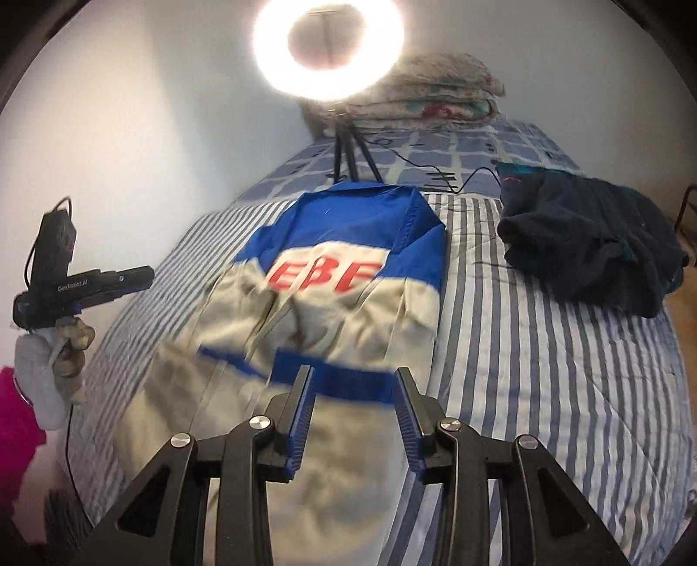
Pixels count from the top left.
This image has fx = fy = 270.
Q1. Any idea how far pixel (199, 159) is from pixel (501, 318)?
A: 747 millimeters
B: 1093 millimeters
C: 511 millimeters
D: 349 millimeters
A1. A

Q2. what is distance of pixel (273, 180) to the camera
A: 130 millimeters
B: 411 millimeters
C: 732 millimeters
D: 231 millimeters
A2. C

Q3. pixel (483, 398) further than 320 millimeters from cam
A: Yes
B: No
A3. B

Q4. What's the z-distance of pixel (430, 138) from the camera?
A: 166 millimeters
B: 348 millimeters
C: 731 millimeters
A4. C

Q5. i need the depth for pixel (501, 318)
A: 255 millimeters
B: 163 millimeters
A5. A

